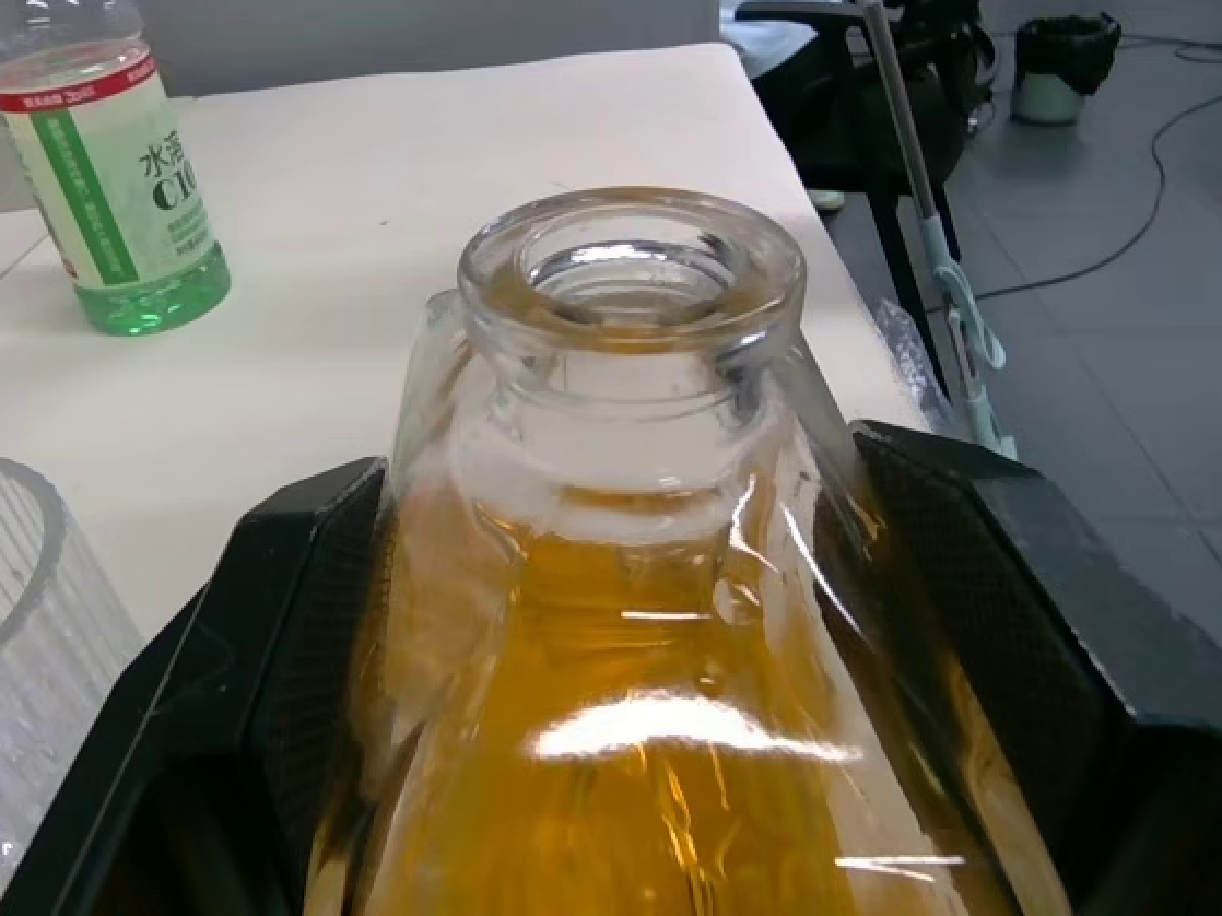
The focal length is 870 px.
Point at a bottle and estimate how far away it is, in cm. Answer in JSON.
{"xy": [47, 20], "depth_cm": 29.9}
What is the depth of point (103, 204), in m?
0.33
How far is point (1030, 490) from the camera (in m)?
0.07
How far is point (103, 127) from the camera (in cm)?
31.7
